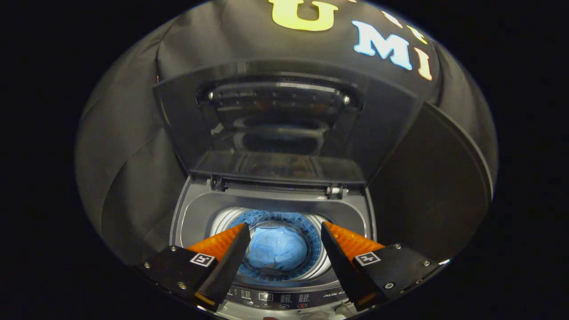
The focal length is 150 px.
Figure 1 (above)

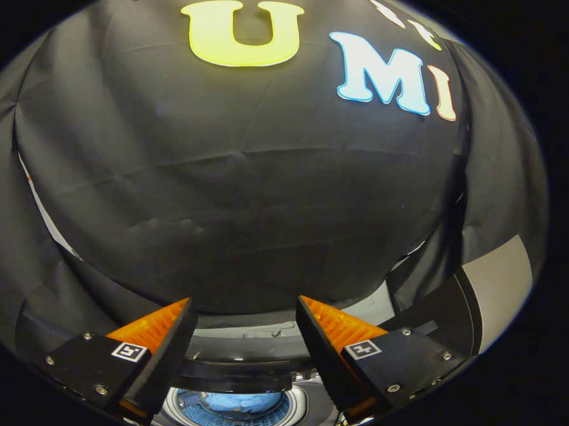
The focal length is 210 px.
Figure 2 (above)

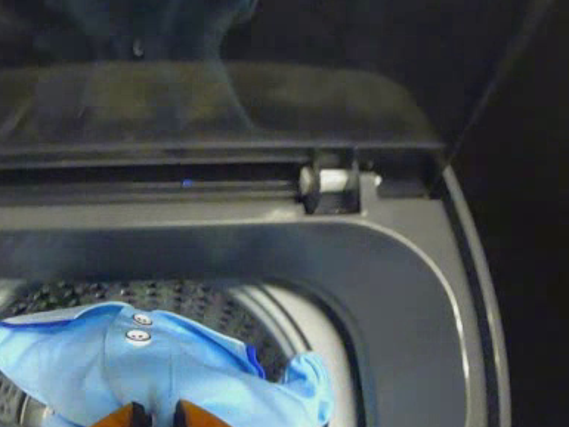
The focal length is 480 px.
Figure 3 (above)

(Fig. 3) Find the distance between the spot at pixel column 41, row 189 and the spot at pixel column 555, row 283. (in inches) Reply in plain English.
About 12.1 in apart.
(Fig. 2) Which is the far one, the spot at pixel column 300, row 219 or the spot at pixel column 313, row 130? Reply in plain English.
Looks like the spot at pixel column 300, row 219.
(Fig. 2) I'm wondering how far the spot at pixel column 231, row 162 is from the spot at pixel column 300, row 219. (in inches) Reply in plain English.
Estimated: 11.8 in.
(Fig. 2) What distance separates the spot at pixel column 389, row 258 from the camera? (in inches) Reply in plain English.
It's about 39.1 in away.
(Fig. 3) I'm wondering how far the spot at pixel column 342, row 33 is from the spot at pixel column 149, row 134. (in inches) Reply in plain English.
approx 4.3 in
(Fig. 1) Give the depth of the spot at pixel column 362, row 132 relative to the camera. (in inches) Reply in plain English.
I'd say 7.6 in.
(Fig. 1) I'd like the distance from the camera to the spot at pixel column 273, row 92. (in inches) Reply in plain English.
Around 6.0 in.
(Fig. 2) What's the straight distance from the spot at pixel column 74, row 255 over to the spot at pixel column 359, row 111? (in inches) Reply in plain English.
Estimated: 39.6 in.
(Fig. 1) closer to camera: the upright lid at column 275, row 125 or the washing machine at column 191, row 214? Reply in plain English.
The upright lid is nearer.
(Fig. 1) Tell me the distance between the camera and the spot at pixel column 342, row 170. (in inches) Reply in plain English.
It's roughly 10.4 in from the lens.
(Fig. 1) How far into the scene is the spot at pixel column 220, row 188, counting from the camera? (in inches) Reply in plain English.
That's 10.8 in.
